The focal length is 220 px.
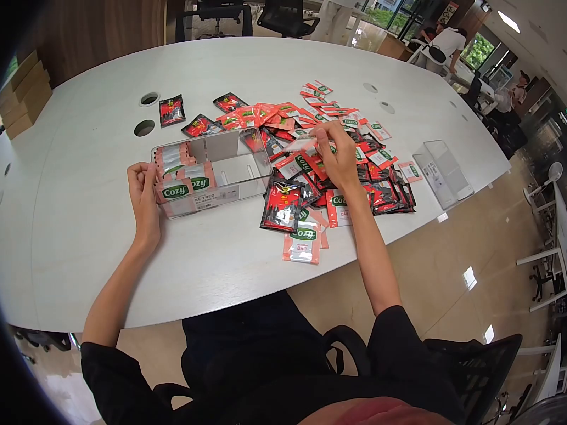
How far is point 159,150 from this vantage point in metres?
0.332

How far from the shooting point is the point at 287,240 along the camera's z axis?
388mm

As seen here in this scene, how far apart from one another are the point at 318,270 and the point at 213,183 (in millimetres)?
238

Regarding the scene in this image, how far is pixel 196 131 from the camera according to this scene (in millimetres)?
438

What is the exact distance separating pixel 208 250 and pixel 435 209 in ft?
1.888

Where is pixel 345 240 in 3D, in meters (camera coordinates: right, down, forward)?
(0.121, 0.057, 0.413)

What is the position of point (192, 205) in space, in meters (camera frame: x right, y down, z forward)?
(-0.157, -0.010, 0.351)

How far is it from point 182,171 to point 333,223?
0.297 metres

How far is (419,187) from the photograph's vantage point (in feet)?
1.705

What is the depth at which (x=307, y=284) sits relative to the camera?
3.491ft

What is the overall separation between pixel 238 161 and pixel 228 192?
0.341 feet

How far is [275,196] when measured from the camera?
1.343 ft

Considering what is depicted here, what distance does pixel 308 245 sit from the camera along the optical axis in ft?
1.263

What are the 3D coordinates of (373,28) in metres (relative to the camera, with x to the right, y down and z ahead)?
(3.857, -8.596, 6.810)

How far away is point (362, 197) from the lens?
1.270 ft

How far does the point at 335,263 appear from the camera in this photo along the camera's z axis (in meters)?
0.391
